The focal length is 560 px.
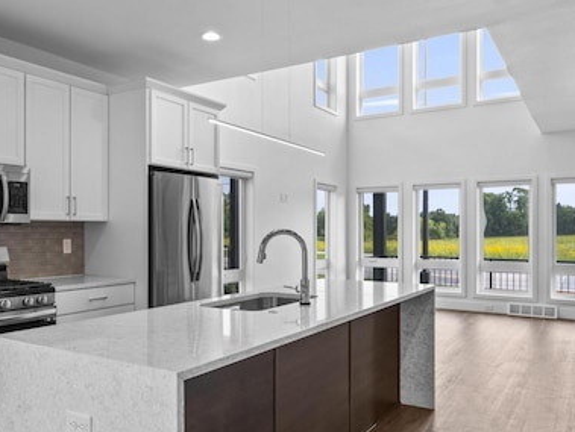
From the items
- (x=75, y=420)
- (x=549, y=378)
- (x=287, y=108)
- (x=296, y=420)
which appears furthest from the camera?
(x=287, y=108)

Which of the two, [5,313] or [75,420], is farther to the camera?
[5,313]

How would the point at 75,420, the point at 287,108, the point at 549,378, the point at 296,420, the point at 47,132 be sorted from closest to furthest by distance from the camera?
the point at 75,420 → the point at 296,420 → the point at 47,132 → the point at 549,378 → the point at 287,108

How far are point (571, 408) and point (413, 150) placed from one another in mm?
5717

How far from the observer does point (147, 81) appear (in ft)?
13.8

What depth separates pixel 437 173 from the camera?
8935 millimetres

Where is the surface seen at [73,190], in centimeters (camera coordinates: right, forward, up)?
(-159, 408, 19)

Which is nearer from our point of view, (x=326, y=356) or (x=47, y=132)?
(x=326, y=356)

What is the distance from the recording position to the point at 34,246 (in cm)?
413

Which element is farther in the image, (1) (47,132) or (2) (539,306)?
(2) (539,306)

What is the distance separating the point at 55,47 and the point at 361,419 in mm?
3436

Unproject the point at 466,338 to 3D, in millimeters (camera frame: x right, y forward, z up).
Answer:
(1993, 6410, -1386)

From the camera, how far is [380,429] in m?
3.45

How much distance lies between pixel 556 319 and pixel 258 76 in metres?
5.20

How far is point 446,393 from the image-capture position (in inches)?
168

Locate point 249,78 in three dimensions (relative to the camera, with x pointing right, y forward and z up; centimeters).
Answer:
(-47, 689, 167)

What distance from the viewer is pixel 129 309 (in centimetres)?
415

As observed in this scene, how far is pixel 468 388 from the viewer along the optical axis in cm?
441

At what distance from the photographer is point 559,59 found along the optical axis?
4.94 meters

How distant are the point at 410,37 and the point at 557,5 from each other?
0.92 meters

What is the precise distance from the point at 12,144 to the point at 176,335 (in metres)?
2.30

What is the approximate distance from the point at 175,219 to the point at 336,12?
190 cm

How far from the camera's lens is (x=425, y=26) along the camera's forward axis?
12.9 feet
